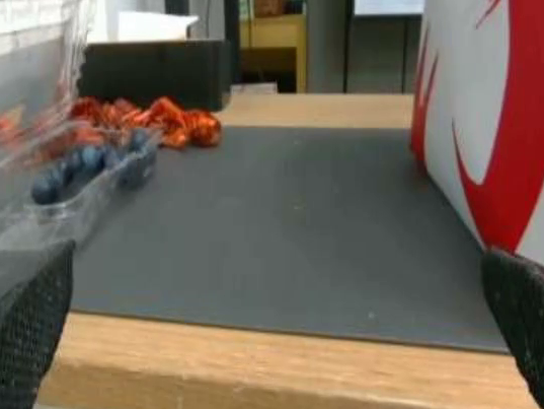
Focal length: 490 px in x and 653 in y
Query: Is the camera more than 18 cm away from the lid at x=0, y=80? (Y/N)
Result: Y
Query: depth check: pixel x=511, y=189 beyond pixel x=144, y=31? (Y/N)
Result: N
Query: Depth-wise, which is further back, pixel x=448, y=215 or pixel x=205, y=60?
Result: Pixel x=205, y=60
Query: Is pixel x=223, y=281 at less than 50 cm from the camera? (Y/N)
Result: Y
Query: Now find how far pixel x=144, y=31 is from the lid at x=0, y=80. (in centimeters) Round it.
Result: 49 cm
Query: Which of these is closer to the viewer: pixel x=394, y=53 or pixel x=332, y=361?
Result: Pixel x=332, y=361
Query: Tell me the distance between pixel x=448, y=215 and pixel x=205, y=60. (in centimeters) Round it.
Result: 44 cm
